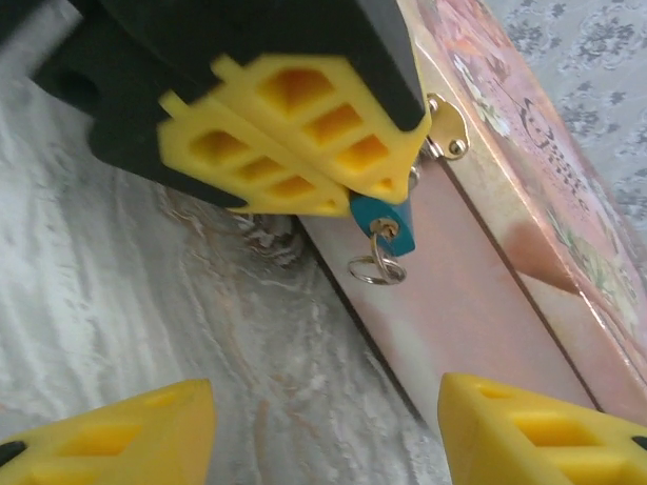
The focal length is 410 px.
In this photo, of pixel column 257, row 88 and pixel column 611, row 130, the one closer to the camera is pixel column 257, row 88.
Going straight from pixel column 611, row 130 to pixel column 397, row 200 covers 48.5 cm.
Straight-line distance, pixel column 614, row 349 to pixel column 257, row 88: 13.7 cm.
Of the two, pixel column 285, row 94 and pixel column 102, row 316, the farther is pixel column 102, row 316.
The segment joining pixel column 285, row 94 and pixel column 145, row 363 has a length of 11.5 cm.
